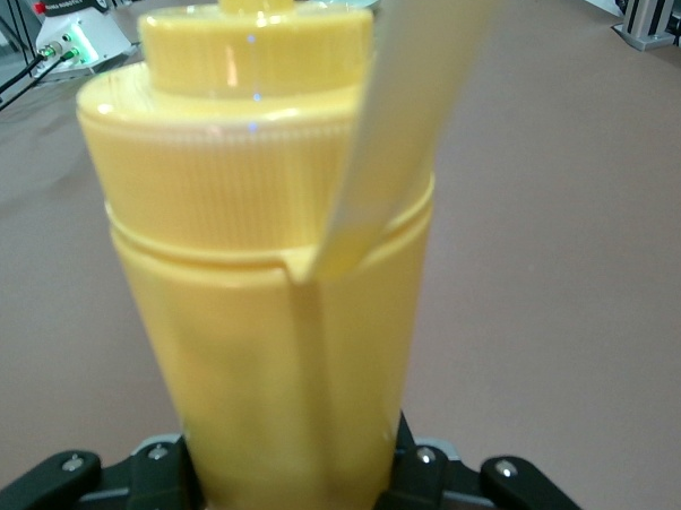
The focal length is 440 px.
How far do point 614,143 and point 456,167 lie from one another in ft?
0.526

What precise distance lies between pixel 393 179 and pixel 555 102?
0.538 metres

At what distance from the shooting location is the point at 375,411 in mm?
102

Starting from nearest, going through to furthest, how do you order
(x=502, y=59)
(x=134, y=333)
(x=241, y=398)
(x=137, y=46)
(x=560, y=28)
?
(x=241, y=398), (x=134, y=333), (x=502, y=59), (x=560, y=28), (x=137, y=46)

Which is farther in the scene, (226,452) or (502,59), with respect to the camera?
(502,59)

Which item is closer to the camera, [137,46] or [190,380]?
[190,380]

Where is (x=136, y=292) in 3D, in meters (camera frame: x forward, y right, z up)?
(0.087, -0.041, -0.007)

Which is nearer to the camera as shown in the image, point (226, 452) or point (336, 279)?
point (336, 279)

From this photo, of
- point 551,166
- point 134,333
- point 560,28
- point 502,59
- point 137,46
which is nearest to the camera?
point 134,333

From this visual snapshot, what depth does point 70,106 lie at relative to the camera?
2.774 feet

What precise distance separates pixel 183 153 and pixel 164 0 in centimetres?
173.4

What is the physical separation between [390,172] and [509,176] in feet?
1.296

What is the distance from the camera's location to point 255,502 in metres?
0.107

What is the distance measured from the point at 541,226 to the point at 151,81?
1.197ft

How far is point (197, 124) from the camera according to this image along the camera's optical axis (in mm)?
62

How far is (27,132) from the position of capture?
2.564 feet

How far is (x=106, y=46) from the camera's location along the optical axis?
40.00 inches

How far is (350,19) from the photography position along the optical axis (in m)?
0.070

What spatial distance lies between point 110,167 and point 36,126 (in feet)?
3.051

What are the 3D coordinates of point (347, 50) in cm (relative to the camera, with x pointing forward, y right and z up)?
(7.0, 0.1, 3.3)

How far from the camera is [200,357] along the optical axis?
86 mm

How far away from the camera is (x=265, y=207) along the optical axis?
0.068 meters

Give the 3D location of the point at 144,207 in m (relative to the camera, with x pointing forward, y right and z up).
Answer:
(0.071, -0.032, 0.008)
